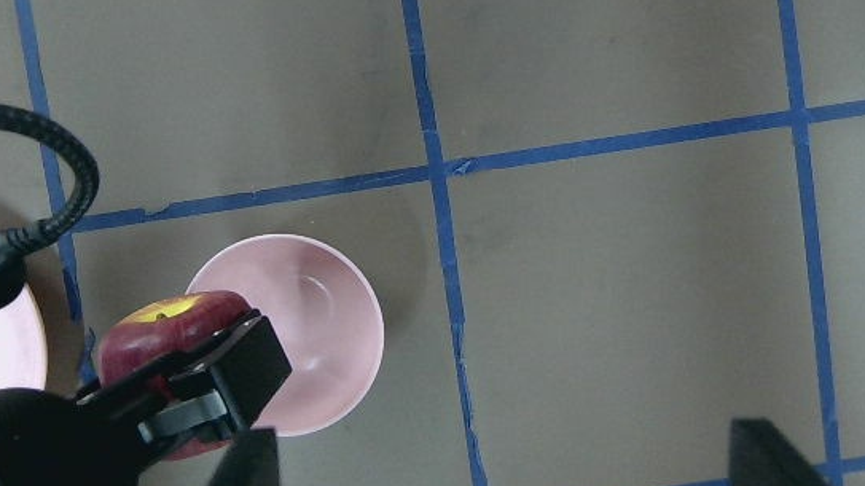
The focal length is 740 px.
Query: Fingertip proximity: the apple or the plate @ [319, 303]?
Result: apple
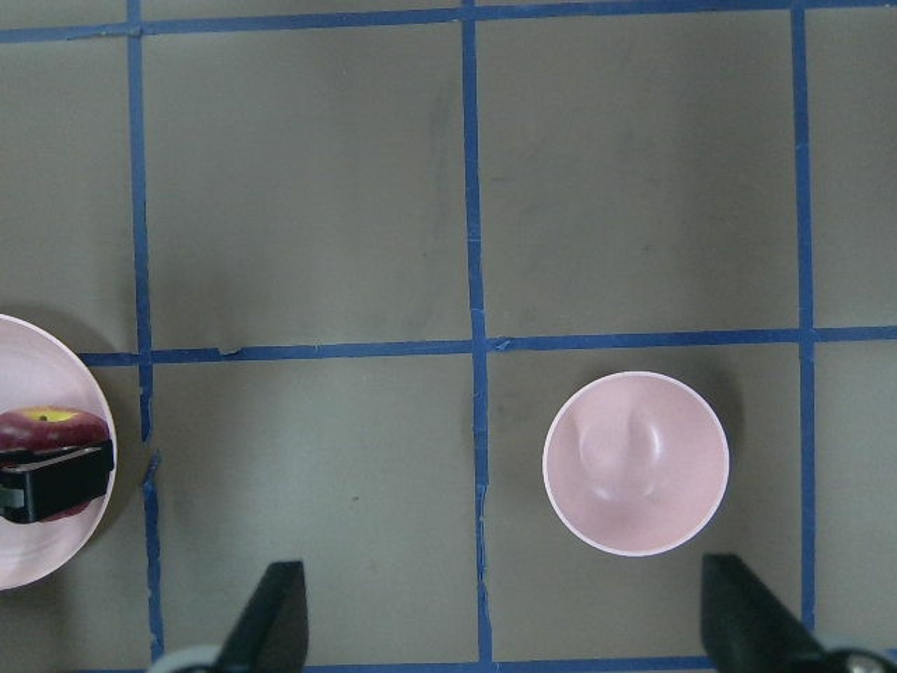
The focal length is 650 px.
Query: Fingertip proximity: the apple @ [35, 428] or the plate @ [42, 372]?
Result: apple
